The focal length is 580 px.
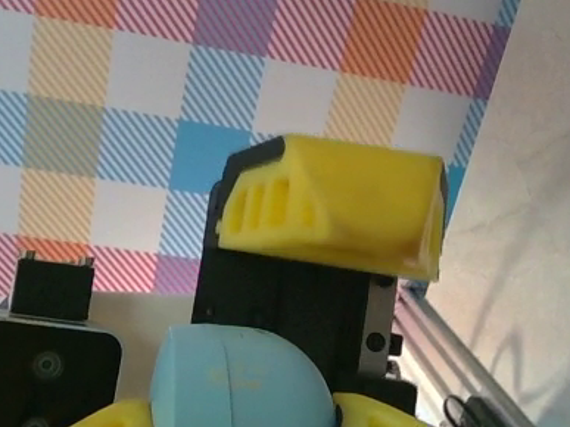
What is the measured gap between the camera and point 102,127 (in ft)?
2.174

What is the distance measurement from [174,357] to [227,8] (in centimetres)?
61.6

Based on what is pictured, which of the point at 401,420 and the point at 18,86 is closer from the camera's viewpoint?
the point at 401,420

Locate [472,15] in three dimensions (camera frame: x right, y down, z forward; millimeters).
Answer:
(218, -233, 701)

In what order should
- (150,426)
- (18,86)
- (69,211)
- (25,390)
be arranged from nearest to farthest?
(150,426)
(25,390)
(18,86)
(69,211)

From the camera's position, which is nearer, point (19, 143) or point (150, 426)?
point (150, 426)

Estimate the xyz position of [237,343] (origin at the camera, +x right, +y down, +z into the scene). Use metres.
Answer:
(-0.008, 0.021, 0.091)

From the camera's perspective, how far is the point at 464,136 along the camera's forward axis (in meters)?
0.751

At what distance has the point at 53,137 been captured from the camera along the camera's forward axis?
2.155ft

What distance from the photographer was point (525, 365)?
553mm

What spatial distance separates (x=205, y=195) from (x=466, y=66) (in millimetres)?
352

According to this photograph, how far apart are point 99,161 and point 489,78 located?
48.5cm

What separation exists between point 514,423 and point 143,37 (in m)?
0.546

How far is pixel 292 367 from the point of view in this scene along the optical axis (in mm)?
90

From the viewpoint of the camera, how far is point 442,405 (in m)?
0.652

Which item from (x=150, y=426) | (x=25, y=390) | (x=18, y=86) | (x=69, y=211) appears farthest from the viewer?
(x=69, y=211)

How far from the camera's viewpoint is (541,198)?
0.567 metres

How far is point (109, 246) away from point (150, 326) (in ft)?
1.842

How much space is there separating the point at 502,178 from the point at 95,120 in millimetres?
455

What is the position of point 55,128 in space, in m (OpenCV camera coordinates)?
(-0.268, -0.099, 0.654)

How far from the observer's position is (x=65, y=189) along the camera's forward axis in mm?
679

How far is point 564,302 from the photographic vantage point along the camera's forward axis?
0.518 metres

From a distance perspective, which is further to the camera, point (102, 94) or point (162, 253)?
point (162, 253)
